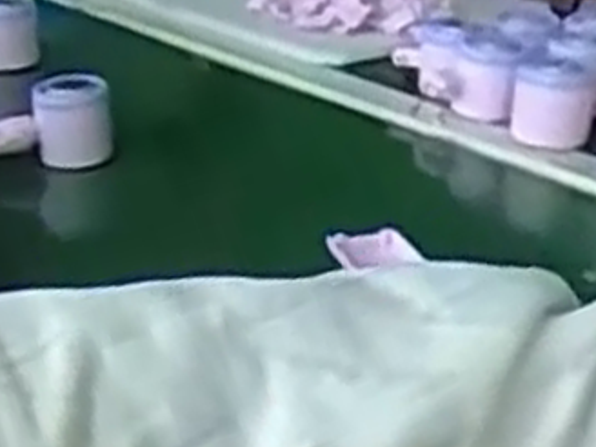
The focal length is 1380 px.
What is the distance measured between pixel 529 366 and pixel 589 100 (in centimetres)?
68.9

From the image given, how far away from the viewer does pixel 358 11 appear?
1.229 meters

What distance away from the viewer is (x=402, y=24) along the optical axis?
121.2 centimetres

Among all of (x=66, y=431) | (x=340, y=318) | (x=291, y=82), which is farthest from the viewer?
(x=291, y=82)

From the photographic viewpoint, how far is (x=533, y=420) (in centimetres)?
34.4

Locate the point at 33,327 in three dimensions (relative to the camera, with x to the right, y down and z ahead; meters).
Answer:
(-0.062, 0.025, 0.321)

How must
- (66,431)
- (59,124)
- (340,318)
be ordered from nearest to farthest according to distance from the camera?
(66,431)
(340,318)
(59,124)

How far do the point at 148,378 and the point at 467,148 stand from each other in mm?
745

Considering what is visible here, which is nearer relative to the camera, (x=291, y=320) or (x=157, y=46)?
(x=291, y=320)

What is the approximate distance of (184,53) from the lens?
125.0 cm

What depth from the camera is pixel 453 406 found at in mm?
330

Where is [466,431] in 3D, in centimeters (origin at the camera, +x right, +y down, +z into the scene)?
(4.0, 4.9, 33.2)

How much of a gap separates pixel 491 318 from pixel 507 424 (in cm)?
2.6

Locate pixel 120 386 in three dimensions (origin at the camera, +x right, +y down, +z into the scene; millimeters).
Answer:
(-41, 38, 316)

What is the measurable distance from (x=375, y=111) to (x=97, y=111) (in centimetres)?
22.6

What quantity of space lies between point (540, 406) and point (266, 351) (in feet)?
0.229

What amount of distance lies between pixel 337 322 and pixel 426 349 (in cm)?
2.2

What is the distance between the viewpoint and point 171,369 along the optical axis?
0.322 m

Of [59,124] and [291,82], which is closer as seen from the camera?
[59,124]

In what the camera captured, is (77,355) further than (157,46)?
No

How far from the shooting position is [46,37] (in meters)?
1.301

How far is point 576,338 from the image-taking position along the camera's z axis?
1.160 ft

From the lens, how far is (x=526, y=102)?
1.027 metres
